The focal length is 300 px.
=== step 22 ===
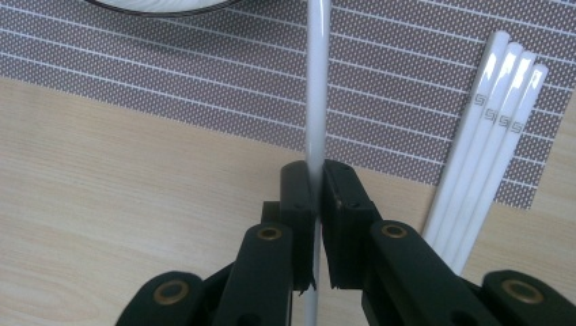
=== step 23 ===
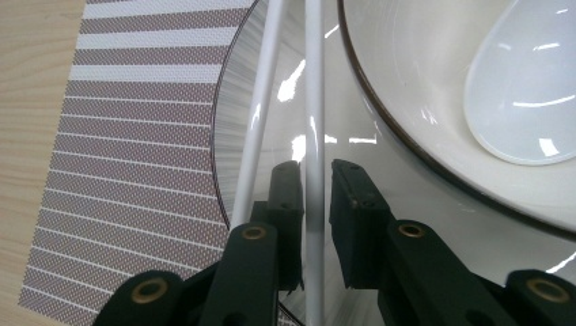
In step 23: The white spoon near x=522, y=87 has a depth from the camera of 9.2 centimeters.
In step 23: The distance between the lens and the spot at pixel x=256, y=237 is 6.7 centimeters.
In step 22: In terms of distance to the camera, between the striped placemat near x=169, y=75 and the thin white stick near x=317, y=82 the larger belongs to the striped placemat.
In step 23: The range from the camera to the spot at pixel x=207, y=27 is 17.2 centimeters.
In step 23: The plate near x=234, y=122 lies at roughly 13.1 centimeters from the camera.
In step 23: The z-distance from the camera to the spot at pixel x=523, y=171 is 9.7 centimeters.
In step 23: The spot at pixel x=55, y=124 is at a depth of 20.1 centimeters.
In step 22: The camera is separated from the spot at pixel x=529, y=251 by 16.0 centimeters.
